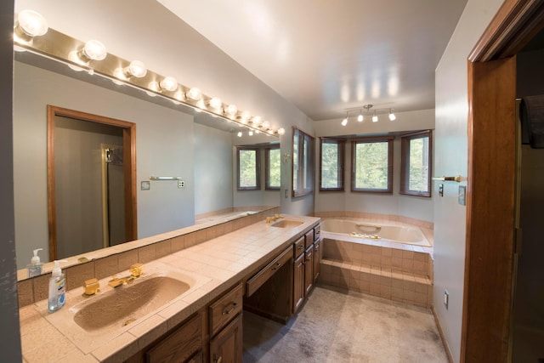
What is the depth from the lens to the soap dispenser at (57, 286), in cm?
85.9
